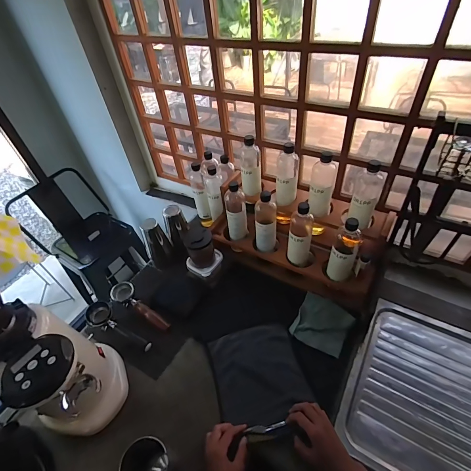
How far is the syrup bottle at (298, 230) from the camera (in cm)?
82.2
